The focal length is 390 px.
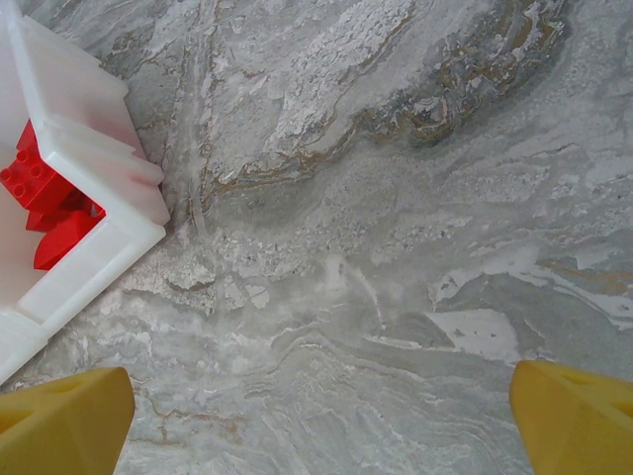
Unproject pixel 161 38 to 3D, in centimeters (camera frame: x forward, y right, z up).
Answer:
(28.8, -11.8, 15.1)

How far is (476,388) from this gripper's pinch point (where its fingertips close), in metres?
0.09

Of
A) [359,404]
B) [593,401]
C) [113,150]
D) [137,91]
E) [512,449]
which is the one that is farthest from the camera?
[137,91]

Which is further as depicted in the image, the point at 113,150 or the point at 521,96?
the point at 113,150

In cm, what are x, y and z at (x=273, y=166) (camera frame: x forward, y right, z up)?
(21.9, -2.5, 4.0)

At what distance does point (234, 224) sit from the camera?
0.23 m

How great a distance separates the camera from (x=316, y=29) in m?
0.22

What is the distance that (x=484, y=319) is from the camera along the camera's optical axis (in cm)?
15.6

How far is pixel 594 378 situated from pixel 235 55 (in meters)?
0.25

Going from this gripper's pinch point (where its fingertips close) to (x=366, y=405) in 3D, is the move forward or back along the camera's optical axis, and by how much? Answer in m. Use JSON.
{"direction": "forward", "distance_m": 0.079}

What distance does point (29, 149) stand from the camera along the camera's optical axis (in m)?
0.24

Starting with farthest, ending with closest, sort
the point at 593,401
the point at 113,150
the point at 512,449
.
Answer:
the point at 113,150 > the point at 512,449 > the point at 593,401

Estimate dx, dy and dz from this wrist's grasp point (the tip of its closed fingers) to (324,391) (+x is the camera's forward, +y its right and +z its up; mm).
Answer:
(89, 2, -37)

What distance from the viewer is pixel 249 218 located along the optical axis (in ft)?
0.72

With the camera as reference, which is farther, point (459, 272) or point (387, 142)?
point (387, 142)

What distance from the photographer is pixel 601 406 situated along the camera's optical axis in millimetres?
68

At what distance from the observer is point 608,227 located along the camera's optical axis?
14.2cm

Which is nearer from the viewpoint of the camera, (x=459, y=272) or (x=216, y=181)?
(x=459, y=272)

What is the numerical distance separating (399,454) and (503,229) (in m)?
0.10

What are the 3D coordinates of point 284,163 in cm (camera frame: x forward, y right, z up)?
(21.6, -1.9, 4.1)

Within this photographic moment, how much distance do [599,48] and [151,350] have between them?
27.4 centimetres

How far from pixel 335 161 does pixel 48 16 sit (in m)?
0.38

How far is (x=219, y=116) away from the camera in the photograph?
9.68 inches

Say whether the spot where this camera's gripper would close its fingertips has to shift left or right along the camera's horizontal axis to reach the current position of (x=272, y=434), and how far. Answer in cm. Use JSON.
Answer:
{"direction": "left", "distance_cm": 2.4}

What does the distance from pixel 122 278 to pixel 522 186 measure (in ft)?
0.81

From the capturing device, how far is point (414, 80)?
188mm

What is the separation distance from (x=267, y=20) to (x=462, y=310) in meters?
0.21
